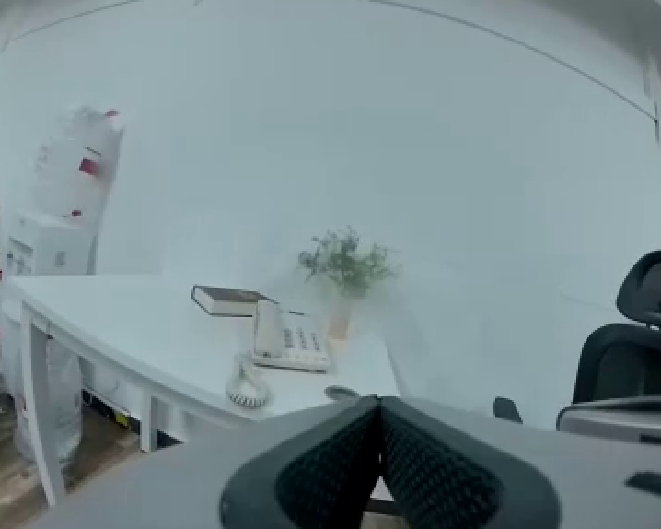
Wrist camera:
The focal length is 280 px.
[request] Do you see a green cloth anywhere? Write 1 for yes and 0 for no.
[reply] 0
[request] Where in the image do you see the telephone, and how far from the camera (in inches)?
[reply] 280,343, 21.2 inches
